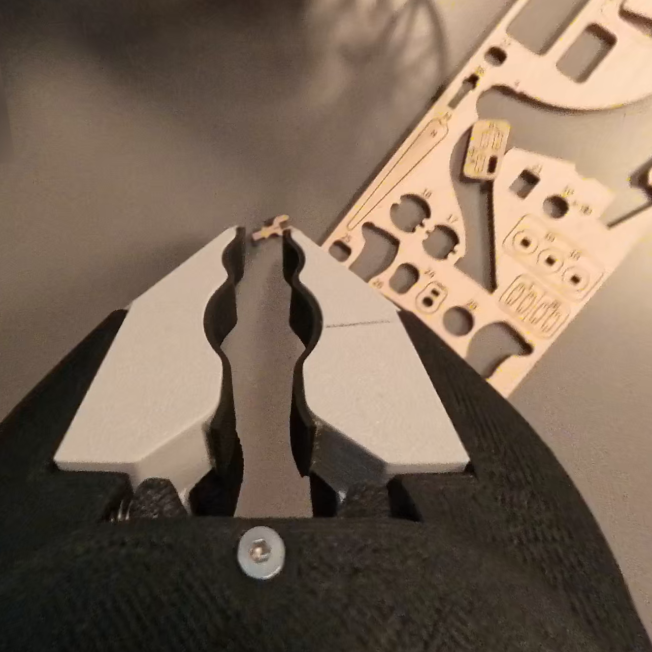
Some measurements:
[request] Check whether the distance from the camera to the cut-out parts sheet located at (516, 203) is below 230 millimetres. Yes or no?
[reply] yes
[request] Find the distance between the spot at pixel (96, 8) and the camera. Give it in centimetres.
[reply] 14.2 centimetres
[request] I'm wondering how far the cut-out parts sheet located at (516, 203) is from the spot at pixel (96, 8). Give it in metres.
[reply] 0.188 metres
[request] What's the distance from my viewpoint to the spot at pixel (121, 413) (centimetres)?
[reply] 7.0 centimetres
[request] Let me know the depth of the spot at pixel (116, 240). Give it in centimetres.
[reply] 15.6 centimetres
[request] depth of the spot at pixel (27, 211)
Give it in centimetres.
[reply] 15.2 centimetres
